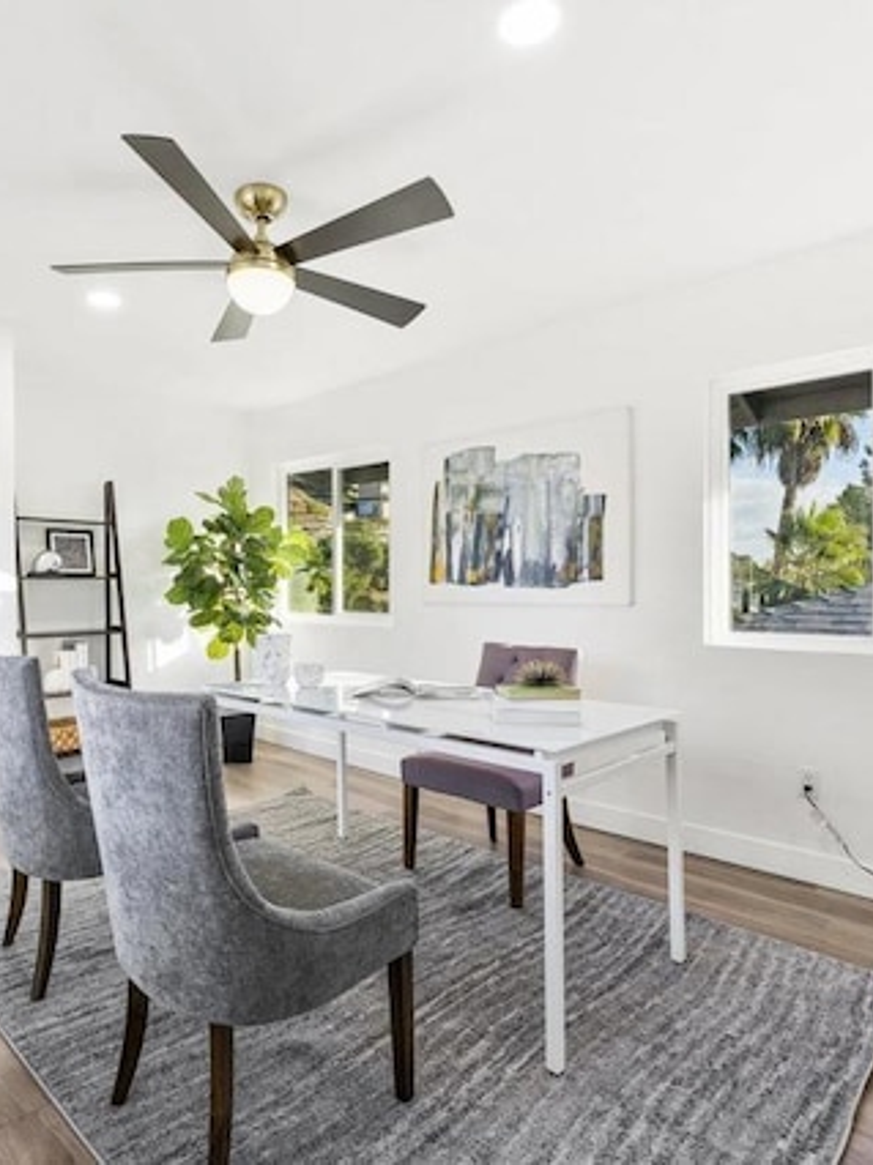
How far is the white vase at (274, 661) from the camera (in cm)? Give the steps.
Opposite edges: (271, 630), (271, 687)
Physical span ~ 21.9 cm
Span in the image = 687 - 630 = 57 px
Focal length ~ 760 px
Depth = focal length * physical span / span in the image = 760 * 21.9 / 57 = 292.0 cm
